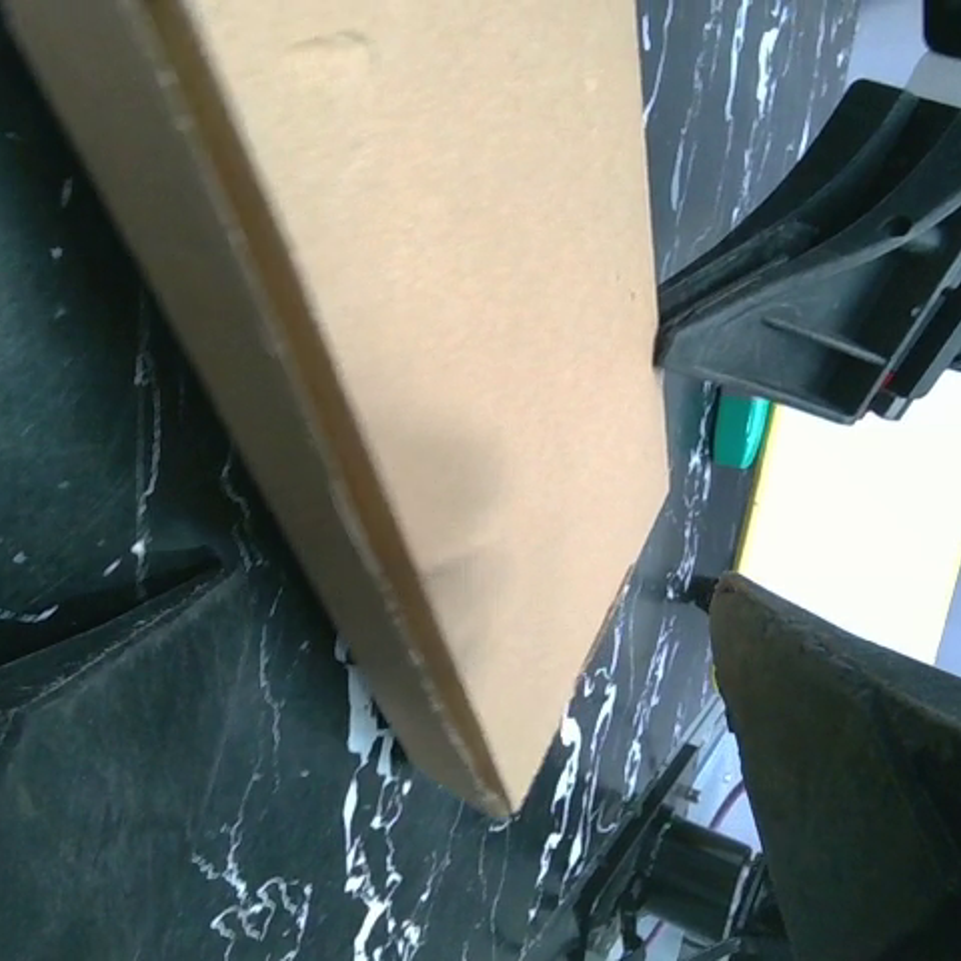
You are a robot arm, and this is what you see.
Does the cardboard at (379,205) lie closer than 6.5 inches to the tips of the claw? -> yes
